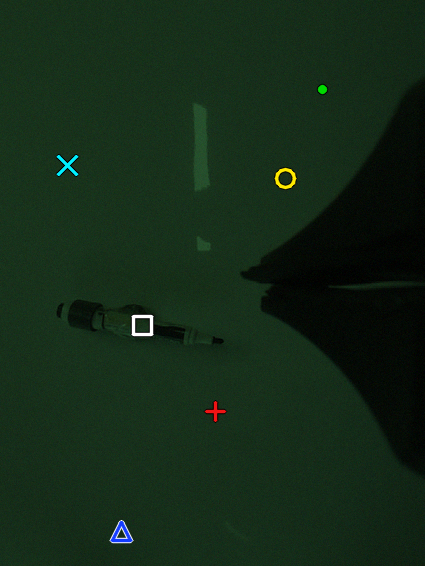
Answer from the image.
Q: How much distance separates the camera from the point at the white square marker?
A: 0.345 m
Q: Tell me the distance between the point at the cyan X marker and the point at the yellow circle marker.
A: 0.185 m
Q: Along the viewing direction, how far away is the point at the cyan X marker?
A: 0.376 m
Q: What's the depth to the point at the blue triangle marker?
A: 0.375 m
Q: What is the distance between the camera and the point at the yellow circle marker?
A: 0.357 m
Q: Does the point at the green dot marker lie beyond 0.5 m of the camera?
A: No
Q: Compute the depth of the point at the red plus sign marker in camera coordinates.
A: 0.364 m
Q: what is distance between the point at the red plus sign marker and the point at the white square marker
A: 0.096 m
